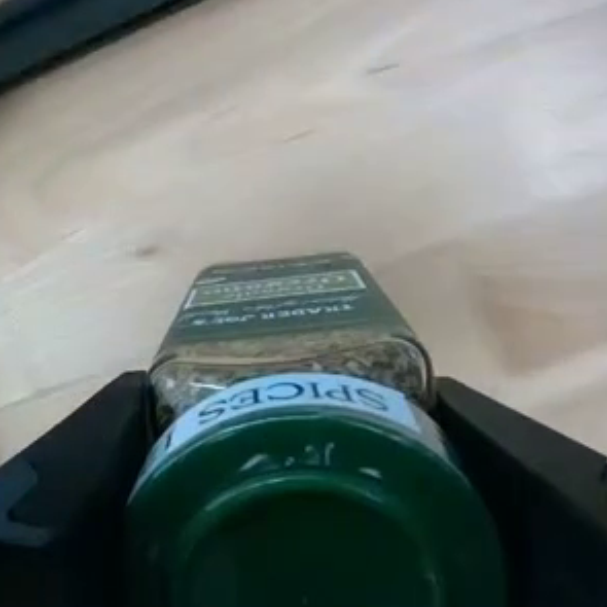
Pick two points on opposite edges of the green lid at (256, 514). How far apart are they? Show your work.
True size: about 3.7 cm
Edges: (130, 514), (486, 514)
Size in pixels = 486 - 130 = 356 px
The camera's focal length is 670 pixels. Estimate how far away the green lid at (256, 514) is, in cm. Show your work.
Distance = focal length * true size / size in pixels = 670 * 3.7 / 356 = 7.0 cm
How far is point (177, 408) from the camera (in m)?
0.088
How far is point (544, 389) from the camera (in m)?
0.210
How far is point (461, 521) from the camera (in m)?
0.068
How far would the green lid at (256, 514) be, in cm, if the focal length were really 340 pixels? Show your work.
Distance = focal length * true size / size in pixels = 340 * 3.7 / 356 = 3.5 cm
